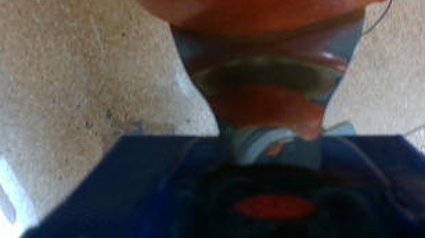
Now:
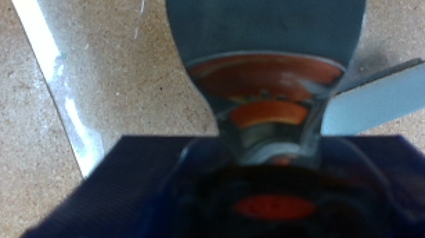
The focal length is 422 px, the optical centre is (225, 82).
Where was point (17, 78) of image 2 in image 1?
out of view
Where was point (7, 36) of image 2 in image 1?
out of view
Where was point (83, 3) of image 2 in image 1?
out of view
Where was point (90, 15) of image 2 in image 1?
out of view
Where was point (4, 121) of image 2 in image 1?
out of view
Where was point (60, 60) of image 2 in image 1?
out of view
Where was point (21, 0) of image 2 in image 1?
out of view
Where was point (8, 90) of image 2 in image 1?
out of view
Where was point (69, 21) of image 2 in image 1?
out of view
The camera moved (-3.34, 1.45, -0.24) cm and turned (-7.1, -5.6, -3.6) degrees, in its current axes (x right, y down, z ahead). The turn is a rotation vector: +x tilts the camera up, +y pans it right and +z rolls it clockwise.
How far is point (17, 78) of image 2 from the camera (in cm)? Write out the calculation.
Same point in image 1: out of view, so can't triangulate
Depth by eye ≈ 25.6 cm
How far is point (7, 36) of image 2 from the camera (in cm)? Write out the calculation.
Same point in image 1: out of view, so can't triangulate
Depth by eye ≈ 25.4 cm
